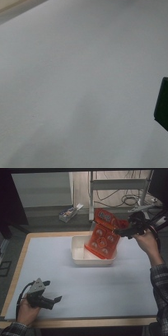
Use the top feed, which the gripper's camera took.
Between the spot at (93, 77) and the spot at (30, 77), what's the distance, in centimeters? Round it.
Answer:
7 cm
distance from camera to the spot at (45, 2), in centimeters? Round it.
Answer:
28 cm
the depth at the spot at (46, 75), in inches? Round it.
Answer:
7 in
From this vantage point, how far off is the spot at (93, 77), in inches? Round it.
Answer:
8 in
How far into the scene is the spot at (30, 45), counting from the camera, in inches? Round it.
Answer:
8 in
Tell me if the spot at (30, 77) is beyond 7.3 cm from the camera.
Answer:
yes
